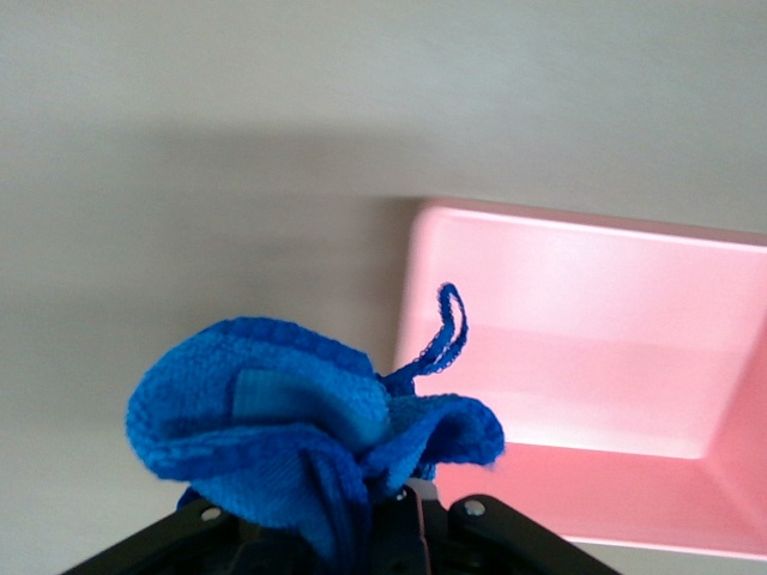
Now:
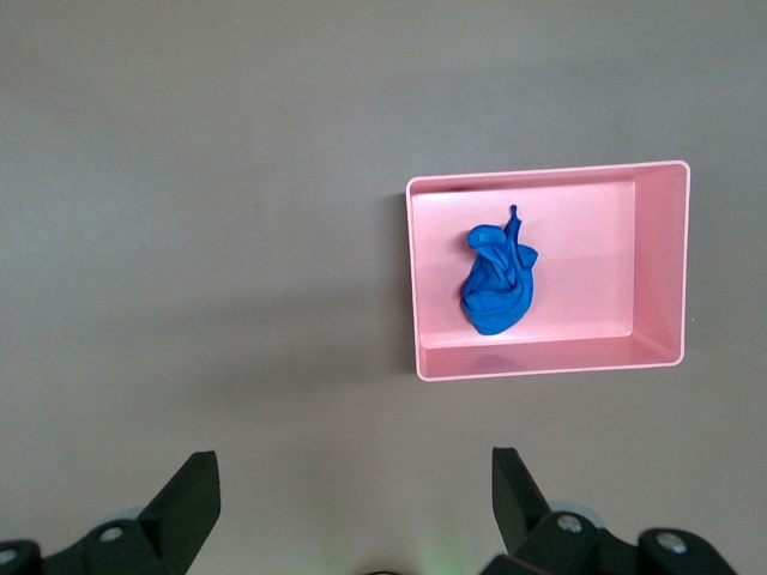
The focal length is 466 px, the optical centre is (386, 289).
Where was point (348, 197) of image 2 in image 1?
[311, 187]
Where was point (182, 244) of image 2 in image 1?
[12, 218]
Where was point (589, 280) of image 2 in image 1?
[665, 379]
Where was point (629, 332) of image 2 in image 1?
[699, 455]
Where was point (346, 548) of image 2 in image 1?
out of view
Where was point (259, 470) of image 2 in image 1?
hidden
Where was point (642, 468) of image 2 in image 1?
out of view
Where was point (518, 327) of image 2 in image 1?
[542, 424]
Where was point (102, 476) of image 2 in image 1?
out of view
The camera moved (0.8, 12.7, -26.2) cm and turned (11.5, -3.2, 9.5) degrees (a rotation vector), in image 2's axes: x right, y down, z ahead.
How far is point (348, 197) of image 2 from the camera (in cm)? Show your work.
Same point in image 1: (311, 187)
Lens distortion: small
With the camera's turn undone = (311, 187) rotated by (-11.5, 3.2, -9.5) degrees = (331, 293)
Disparity in y = 293 - 197 = 96 px
Pixels from centre = 293 - 289 = 4 px
Depth = (focal length × move down - pixels from centre × move ahead) / disparity = (466 × 12.7 - 4 × (-26.2)) / 96 = (5918.2 - (-104.8)) / 96 = 6023 / 96 = 62.7 cm
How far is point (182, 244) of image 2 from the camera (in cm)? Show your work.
Same point in image 1: (12, 218)
Lens distortion: small
With the camera's turn undone = (12, 218) rotated by (-11.5, 3.2, -9.5) degrees = (53, 371)
Disparity in x = 53 - 182 = -129 px
Pixels from centre = 53 - 386 = -333 px
Depth = (focal length × move right - pixels from centre × move ahead) / disparity = (466 × 0.8 - (-333) × (-26.2)) / (-129) = (372.8 - 8724.6) / (-129) = -8351.8 / (-129) = 64.7 cm
